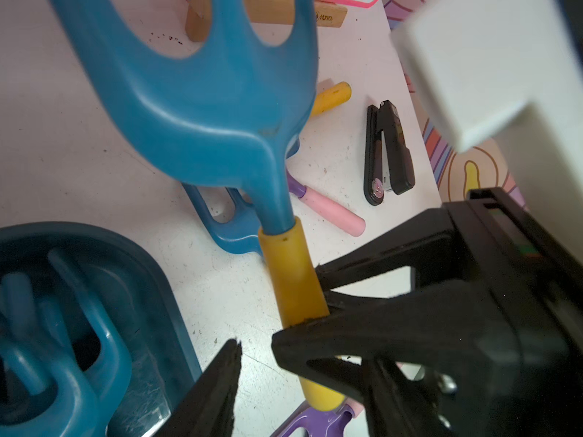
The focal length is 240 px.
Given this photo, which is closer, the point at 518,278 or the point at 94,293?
the point at 518,278

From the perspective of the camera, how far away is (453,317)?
7.5cm

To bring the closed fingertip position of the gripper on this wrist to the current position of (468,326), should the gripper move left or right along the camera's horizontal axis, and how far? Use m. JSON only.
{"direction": "right", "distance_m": 0.049}

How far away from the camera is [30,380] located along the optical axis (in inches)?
5.02

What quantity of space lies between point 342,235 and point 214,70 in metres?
0.27

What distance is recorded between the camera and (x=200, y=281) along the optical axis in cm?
20.9

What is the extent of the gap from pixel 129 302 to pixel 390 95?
48.6 centimetres

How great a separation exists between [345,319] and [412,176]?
0.962 feet

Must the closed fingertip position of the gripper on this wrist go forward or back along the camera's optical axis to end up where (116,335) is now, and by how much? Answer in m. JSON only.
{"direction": "forward", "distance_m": 0.056}

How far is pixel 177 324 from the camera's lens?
0.451 ft

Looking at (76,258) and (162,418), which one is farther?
(162,418)

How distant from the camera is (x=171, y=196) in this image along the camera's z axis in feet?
0.67

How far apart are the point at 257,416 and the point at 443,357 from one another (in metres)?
0.21

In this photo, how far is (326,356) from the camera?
0.09 m

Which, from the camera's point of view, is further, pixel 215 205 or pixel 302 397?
pixel 302 397

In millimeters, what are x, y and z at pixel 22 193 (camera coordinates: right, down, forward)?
(-165, -14, 155)

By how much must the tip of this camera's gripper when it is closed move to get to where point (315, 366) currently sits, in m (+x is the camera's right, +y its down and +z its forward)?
(0.007, 0.009, 0.008)

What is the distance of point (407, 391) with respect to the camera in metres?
0.07

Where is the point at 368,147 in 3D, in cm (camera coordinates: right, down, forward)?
(12.1, -10.3, 37.3)

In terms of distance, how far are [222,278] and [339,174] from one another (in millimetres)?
200

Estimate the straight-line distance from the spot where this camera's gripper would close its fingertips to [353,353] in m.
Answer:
0.02

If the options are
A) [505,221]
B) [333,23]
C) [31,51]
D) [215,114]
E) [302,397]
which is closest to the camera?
[215,114]

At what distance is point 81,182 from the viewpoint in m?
0.17

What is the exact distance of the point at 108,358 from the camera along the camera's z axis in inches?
5.75

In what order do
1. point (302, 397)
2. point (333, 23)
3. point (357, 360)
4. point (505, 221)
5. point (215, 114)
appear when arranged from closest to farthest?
point (215, 114)
point (505, 221)
point (357, 360)
point (302, 397)
point (333, 23)

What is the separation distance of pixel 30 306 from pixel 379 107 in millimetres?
463

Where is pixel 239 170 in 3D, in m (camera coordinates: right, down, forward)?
(-0.016, -0.014, 0.077)
